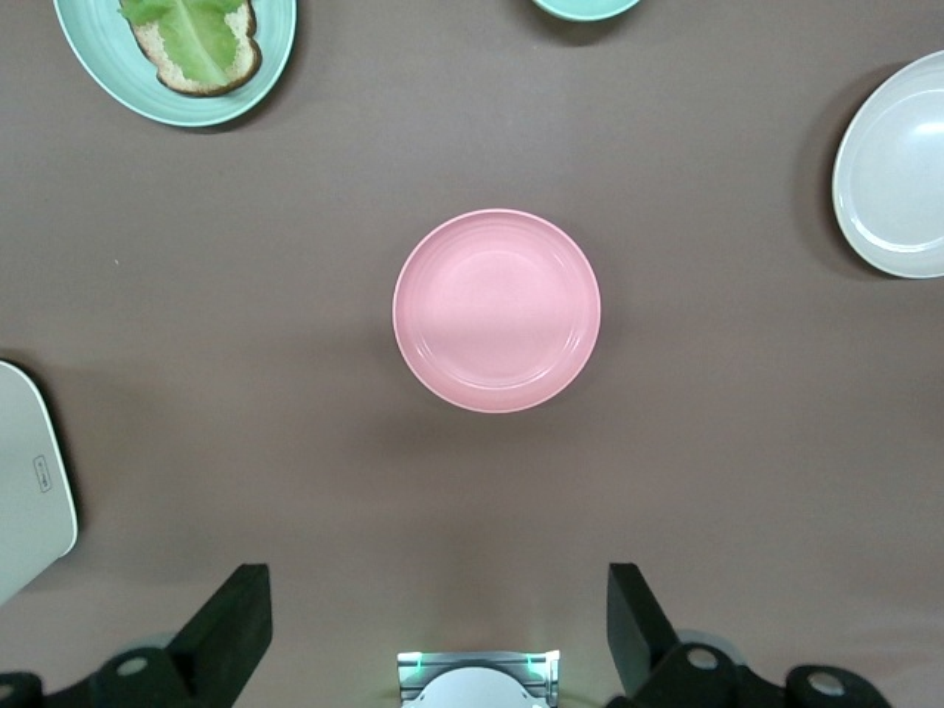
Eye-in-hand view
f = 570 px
camera-to-pink plate at (497, 310) distance (meters): 0.57
